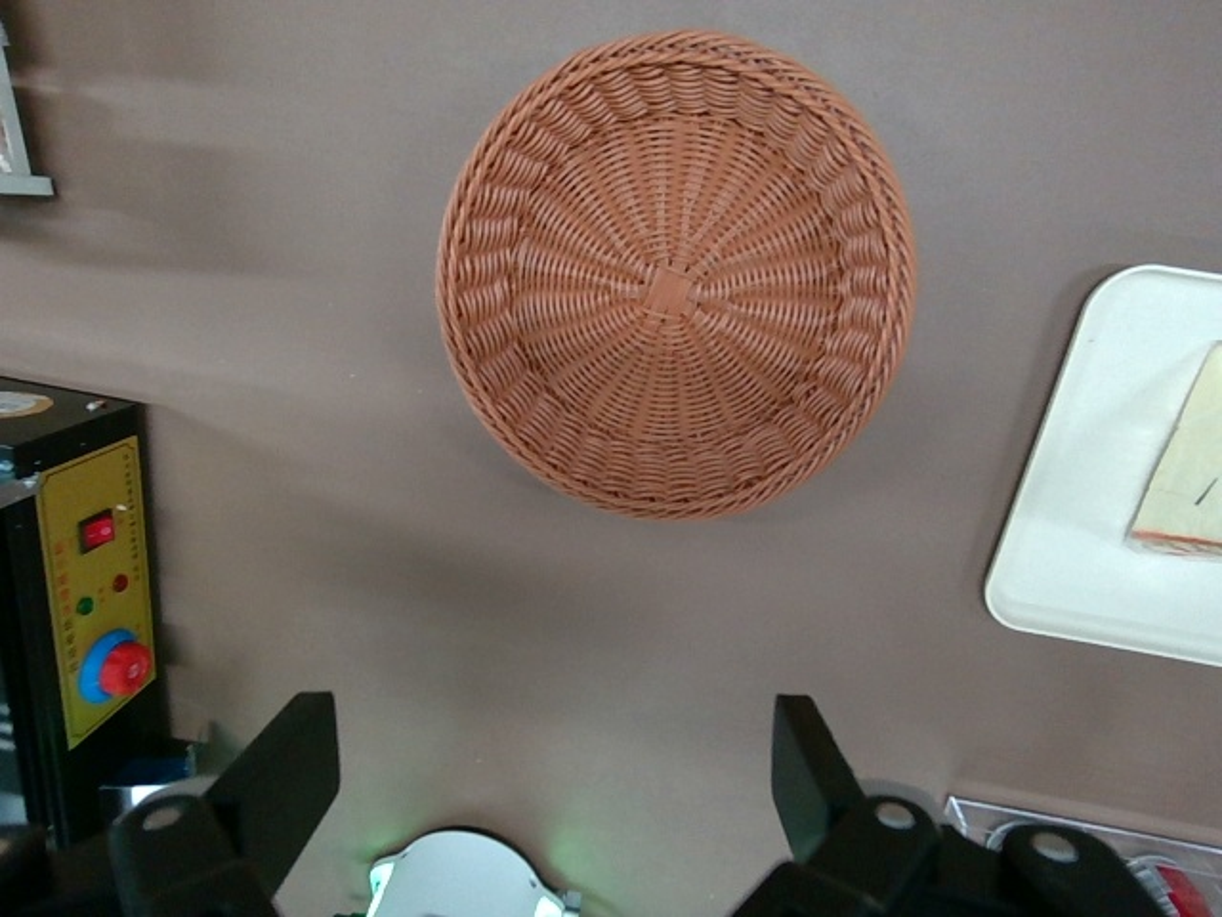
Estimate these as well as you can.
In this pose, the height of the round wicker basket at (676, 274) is 6 cm.
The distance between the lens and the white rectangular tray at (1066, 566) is 54 cm.
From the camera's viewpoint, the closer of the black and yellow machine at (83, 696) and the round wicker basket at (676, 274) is the round wicker basket.
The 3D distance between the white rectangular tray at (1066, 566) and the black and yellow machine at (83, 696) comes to 75 cm.
